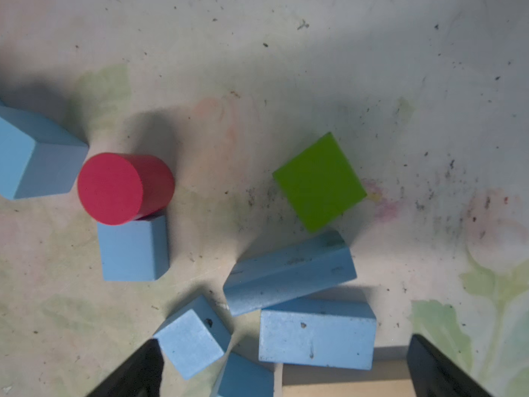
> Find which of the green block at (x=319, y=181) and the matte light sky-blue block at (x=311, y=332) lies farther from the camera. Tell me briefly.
The matte light sky-blue block is more distant.
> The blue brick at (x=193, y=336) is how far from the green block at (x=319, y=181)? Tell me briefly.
The distance is about 10.1 cm.
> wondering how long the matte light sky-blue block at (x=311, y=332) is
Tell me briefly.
It's 6.0 cm long.
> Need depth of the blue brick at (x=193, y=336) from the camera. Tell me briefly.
Looks like 13.5 cm.
